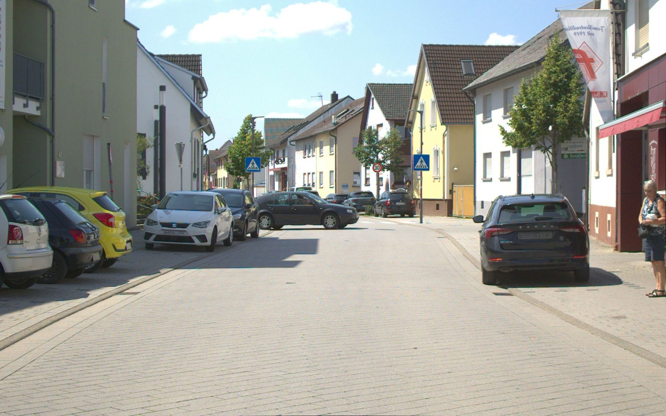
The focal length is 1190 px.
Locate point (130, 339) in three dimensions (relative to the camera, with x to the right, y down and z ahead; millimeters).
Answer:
(-2013, 1357, 11952)

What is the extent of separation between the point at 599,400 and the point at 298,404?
2.20m

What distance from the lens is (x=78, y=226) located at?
62.1 feet

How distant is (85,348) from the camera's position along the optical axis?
1128 centimetres

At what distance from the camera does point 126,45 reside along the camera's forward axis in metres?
36.2

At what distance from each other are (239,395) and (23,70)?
20.1 m

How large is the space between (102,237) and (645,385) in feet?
37.7

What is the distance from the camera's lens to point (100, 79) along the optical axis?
33.4 metres

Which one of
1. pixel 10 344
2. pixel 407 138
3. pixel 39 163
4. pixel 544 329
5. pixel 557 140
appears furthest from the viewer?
pixel 407 138

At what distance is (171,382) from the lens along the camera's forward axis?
908cm

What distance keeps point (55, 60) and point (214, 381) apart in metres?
21.9

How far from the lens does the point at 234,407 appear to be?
8.08 m

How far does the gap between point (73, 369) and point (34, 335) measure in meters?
2.73

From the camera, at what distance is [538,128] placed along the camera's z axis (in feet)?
136

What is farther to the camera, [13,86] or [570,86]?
[570,86]

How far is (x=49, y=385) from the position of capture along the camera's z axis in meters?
9.07

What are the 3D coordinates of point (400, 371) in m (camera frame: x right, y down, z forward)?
(0.57, 1.35, 9.64)

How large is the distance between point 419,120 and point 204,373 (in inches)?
2524

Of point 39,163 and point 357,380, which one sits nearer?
point 357,380

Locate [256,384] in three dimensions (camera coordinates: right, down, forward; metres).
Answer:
(-0.56, 1.35, 8.91)

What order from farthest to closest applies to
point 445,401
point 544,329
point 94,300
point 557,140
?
point 557,140
point 94,300
point 544,329
point 445,401

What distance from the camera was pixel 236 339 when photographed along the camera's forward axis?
38.7 feet

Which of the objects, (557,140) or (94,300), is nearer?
(94,300)
